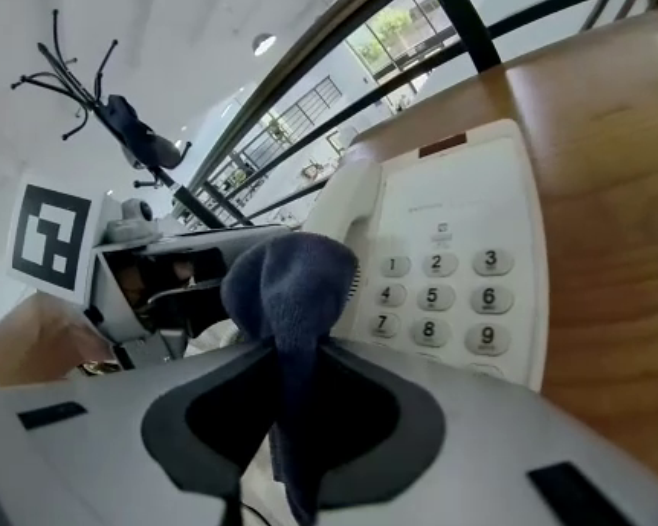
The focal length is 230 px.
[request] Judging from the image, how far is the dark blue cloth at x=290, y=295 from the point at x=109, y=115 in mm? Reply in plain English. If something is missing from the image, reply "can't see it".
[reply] It comes to 821 mm.
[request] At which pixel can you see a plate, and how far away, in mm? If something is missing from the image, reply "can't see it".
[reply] can't see it
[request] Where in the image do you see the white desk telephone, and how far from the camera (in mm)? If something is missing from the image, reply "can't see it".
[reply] x=461, y=264, 115 mm
